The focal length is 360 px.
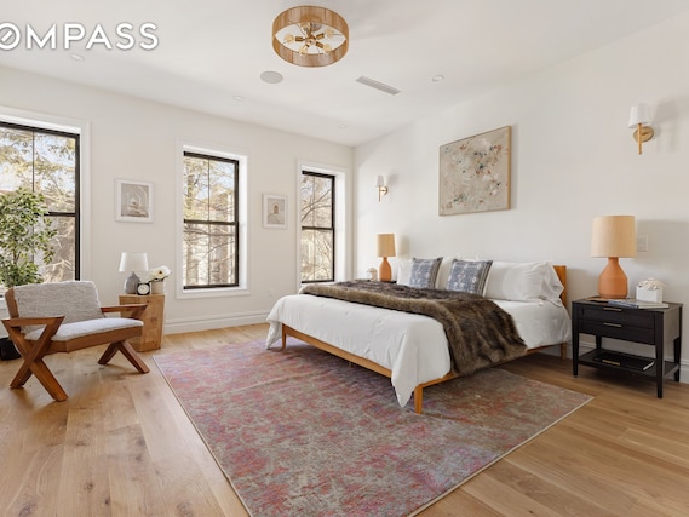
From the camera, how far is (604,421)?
220 centimetres

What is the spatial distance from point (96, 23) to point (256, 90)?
5.07 feet

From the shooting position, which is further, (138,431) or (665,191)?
(665,191)

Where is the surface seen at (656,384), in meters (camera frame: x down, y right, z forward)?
(0.89, 2.20, 2.63)

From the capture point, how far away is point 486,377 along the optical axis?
2941 millimetres

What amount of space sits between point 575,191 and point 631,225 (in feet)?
2.37

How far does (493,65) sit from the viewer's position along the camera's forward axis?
11.7ft

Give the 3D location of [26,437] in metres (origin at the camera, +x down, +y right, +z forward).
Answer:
(0.97, -1.72, 1.84)

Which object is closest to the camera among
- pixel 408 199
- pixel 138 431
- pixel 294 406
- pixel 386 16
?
pixel 138 431

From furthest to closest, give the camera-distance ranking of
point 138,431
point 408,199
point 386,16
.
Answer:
1. point 408,199
2. point 386,16
3. point 138,431

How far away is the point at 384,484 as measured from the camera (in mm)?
1570

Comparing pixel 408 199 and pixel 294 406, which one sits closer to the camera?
pixel 294 406

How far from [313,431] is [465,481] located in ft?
2.70

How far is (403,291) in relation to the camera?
11.0 feet

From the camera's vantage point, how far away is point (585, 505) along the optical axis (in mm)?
1478

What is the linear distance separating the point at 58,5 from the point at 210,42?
3.52 feet

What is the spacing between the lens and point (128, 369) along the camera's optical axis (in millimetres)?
2979

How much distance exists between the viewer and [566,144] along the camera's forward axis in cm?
354

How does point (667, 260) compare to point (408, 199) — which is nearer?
point (667, 260)

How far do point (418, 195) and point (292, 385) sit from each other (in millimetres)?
3218

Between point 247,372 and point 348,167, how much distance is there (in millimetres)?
4018

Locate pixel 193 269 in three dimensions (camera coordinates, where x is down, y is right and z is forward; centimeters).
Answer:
(15, -203, 467)

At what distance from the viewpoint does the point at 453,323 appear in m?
2.47
